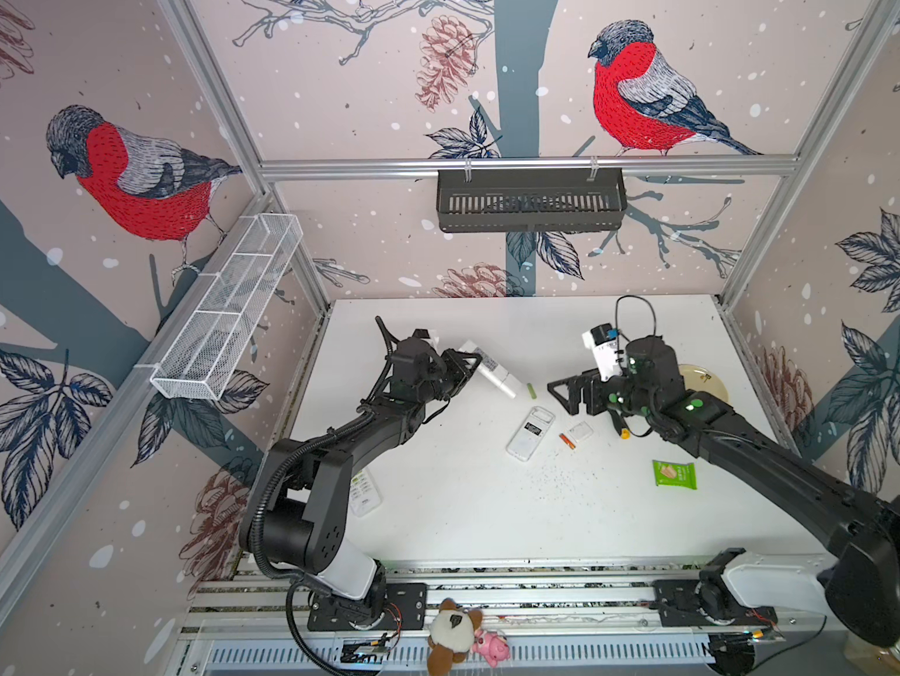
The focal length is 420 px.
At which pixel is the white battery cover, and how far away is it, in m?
(581, 430), 0.981 m
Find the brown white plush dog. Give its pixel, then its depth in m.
(453, 629), 0.691 m
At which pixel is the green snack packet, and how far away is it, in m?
(666, 474), 0.889 m
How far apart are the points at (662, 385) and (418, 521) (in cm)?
56.2
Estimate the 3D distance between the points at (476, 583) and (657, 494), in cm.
40.3
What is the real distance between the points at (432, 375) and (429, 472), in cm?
24.6
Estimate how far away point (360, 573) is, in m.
0.616
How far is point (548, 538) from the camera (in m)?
0.827
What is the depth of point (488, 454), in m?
0.930
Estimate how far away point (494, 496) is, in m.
0.872
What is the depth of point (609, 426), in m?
0.973
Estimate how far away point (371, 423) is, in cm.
60.2
